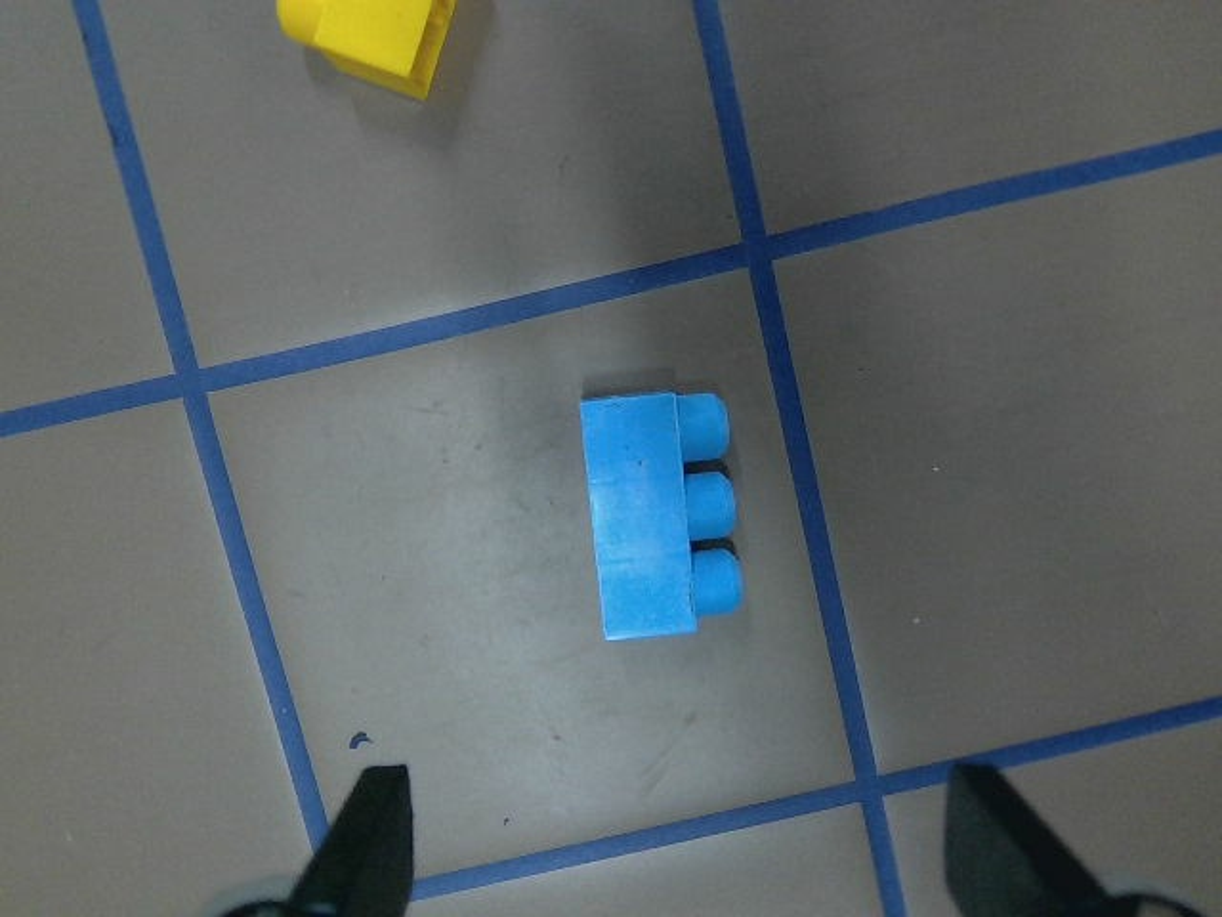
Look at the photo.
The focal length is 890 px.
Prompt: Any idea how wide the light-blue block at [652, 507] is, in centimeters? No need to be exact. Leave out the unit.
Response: 6

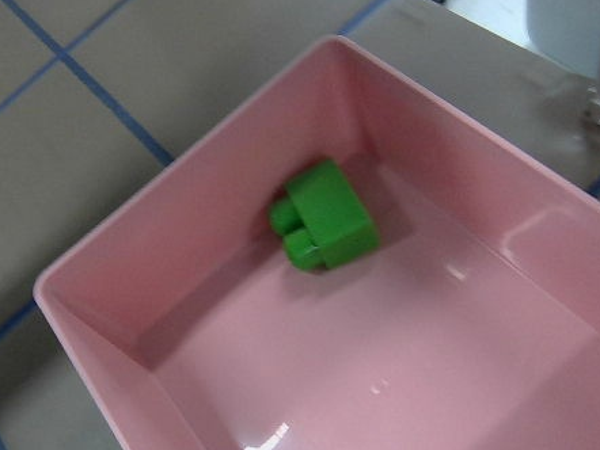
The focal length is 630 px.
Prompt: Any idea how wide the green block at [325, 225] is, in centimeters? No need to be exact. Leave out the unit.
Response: 6

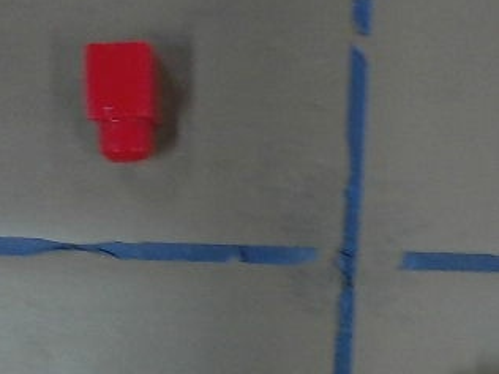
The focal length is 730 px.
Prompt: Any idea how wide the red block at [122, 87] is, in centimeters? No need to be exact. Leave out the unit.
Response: 3

